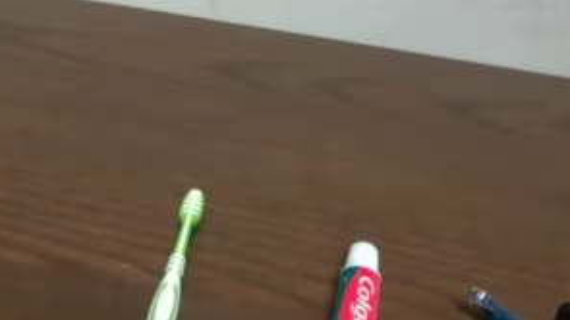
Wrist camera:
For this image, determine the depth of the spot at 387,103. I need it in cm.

52.9 cm.

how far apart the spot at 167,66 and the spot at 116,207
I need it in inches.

7.3 in.

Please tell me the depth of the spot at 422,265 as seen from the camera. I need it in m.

0.373 m.

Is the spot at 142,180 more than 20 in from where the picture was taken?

No.

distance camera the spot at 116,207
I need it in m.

0.364 m.

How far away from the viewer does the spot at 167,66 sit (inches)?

20.3 in.

